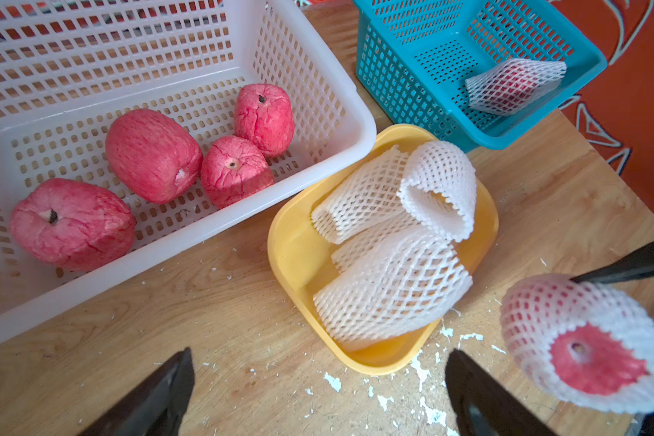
Query: If the fingertips moved straight toward the yellow tray seen at (x=299, y=252) and could travel 10 centimeters, would they fall short of it? Write 1 for yes and 0 for no.
Result: 1
Query: Which way across the photo must the yellow tray seen at (x=299, y=252) be dragged so that it reaches the white basket seen at (x=55, y=67)? Answer right or left.
Result: left
Query: Is 10 centimeters of forward travel too little to carry the fingertips to the point where they line up with the white basket seen at (x=55, y=67)? Write 1 for yes and 0 for no.
Result: 1
Query: Retreating from the white basket seen at (x=55, y=67): gripper down or up in the image?
Result: down
